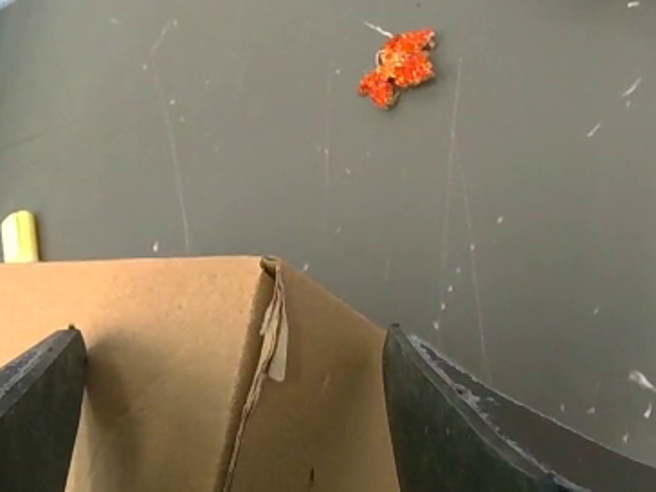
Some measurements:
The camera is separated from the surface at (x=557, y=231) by 29.6 cm.
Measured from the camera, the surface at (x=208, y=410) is 12.5 cm away.
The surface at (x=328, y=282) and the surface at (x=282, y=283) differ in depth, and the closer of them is the surface at (x=282, y=283).
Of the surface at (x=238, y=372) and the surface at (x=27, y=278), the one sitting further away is the surface at (x=27, y=278).
